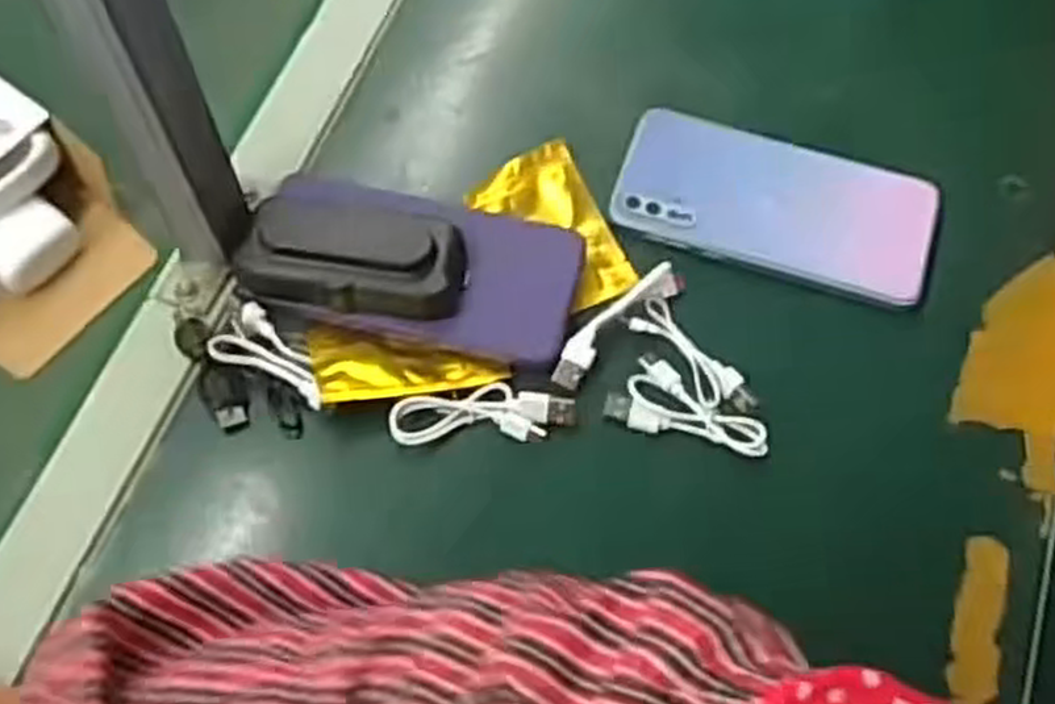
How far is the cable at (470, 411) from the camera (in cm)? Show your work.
Edge pixels: (387, 418), (576, 409)
Real size ≈ 9.0 cm
Size in the image = √((576 - 387)² + (418 - 409)²) = 189 px
Focal length ≈ 1010 px
Distance from the camera = focal length · real size / size in the image = 1010 · 9.0 / 189 = 48.1 cm
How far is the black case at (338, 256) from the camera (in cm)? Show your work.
Edge pixels: (240, 247), (467, 268)
Real size ≈ 11.2 cm
Size in the image = √((467 - 240)² + (268 - 247)²) = 228 px
Distance from the camera = focal length · real size / size in the image = 1010 · 11.2 / 228 = 49.6 cm
